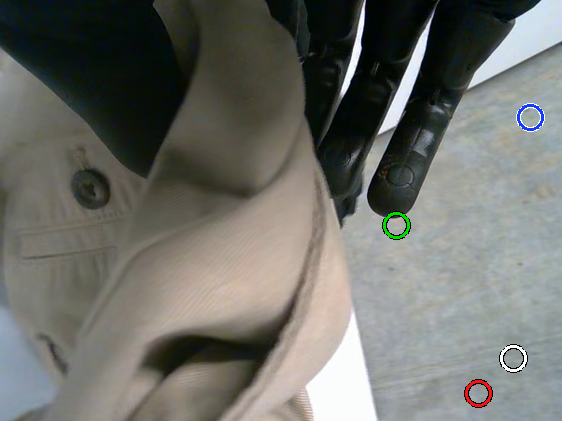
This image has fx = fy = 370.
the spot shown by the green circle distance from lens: 81 cm
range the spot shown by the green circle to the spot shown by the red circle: 35 cm
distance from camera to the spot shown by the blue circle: 75 cm
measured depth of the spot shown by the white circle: 58 cm
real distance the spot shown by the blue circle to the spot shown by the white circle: 48 cm
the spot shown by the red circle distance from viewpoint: 59 cm
